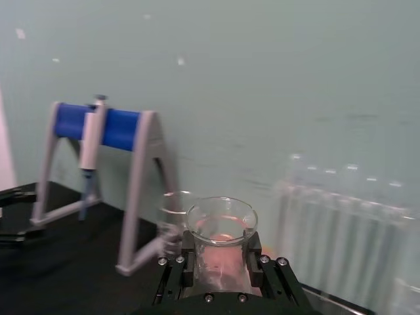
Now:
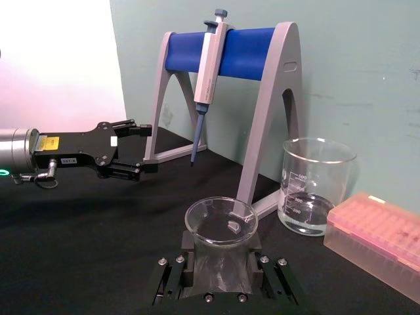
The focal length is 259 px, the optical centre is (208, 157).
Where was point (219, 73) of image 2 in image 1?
[102, 143]
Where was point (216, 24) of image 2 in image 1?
[96, 106]
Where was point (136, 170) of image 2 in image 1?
[18, 239]
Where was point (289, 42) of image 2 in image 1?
[152, 125]
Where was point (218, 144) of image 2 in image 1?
[112, 197]
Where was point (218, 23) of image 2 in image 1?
[97, 105]
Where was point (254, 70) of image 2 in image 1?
[129, 143]
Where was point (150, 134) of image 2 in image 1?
[36, 200]
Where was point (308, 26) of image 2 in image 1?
[172, 108]
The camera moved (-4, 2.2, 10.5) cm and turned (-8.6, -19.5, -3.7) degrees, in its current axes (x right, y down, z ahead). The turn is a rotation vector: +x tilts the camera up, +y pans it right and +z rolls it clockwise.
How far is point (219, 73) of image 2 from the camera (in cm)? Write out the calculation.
Match in image 1: (102, 143)
Lens distortion: small
With the camera's turn undone = (102, 143) rotated by (8.6, 19.5, 3.7) degrees = (197, 102)
Disparity in y = 102 - 73 = 29 px
Pixels from centre = 102 - 157 = -55 px
Depth = (focal length * move down - pixels from centre * move ahead) / disparity = (259 * 2.2 - (-55) * 10.5) / 29 = (569.8 - (-577.5)) / 29 = 1147.3 / 29 = 39.6 cm
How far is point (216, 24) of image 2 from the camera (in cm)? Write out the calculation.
Match in image 1: (96, 106)
Lens distortion: small
With the camera's turn undone = (96, 106) rotated by (8.6, 19.5, 3.7) degrees = (193, 66)
Disparity in y = 66 - 24 = 42 px
Pixels from centre = 66 - 157 = -91 px
Depth = (focal length * move down - pixels from centre * move ahead) / disparity = (259 * 2.2 - (-91) * 10.5) / 42 = (569.8 - (-955.5)) / 42 = 1525.3 / 42 = 36.3 cm
